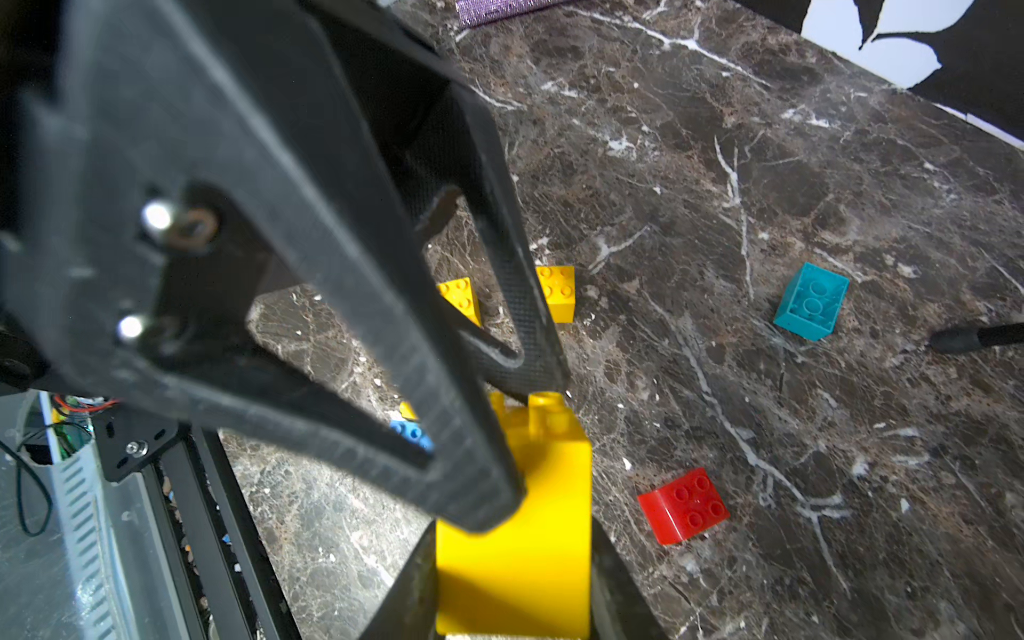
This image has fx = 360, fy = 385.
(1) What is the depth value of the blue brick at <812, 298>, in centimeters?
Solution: roughly 27.7 centimeters
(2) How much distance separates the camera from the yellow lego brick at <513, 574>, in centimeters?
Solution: roughly 7.4 centimeters
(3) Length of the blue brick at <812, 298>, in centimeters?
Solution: roughly 5.3 centimeters
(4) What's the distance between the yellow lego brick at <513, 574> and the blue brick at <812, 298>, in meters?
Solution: roughly 0.319 meters
